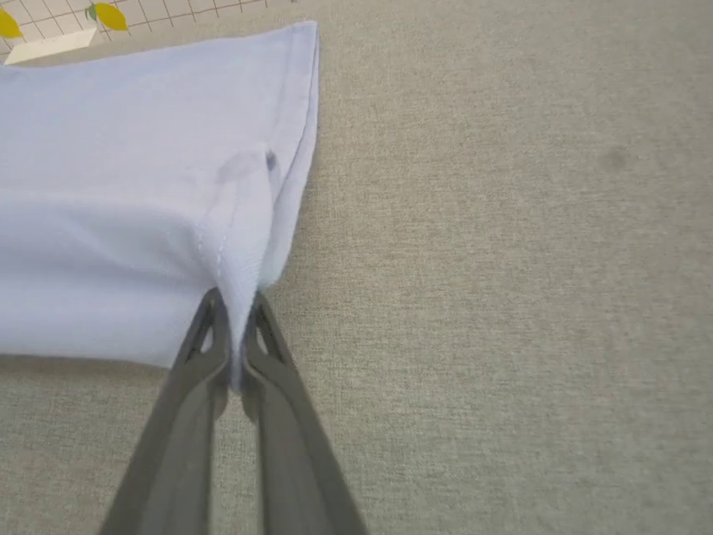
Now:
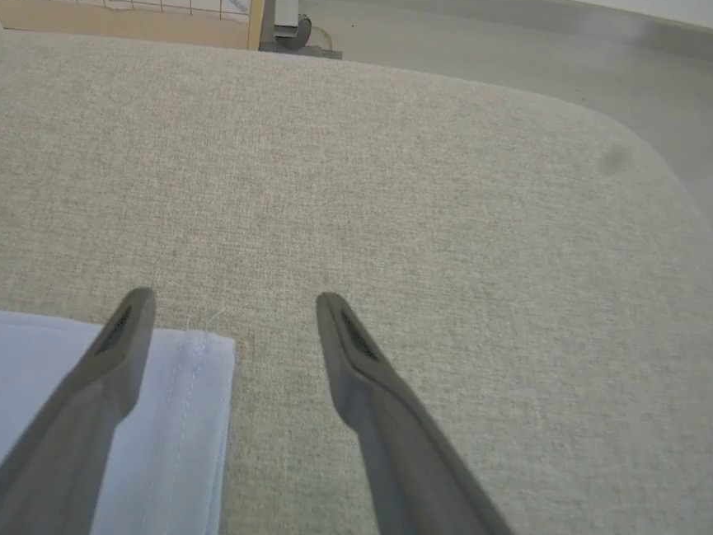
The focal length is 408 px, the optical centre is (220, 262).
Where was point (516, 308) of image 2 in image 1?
[553, 62]
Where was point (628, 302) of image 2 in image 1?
[646, 47]
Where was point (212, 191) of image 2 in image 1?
[331, 53]
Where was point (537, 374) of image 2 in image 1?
[574, 89]
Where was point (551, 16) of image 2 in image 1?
out of view
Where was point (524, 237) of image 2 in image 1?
[555, 28]
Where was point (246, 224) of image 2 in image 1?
[357, 61]
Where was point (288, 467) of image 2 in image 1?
[410, 152]
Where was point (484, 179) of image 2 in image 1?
[519, 7]
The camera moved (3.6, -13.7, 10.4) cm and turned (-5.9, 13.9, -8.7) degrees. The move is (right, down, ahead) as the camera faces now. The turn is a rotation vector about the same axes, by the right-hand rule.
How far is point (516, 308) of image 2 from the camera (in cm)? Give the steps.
In image 1: (553, 62)
Lens distortion: too large to triangulate
Depth ≈ 16.2 cm
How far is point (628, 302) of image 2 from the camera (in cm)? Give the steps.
In image 1: (646, 47)
Lens distortion: too large to triangulate
Depth ≈ 17.0 cm
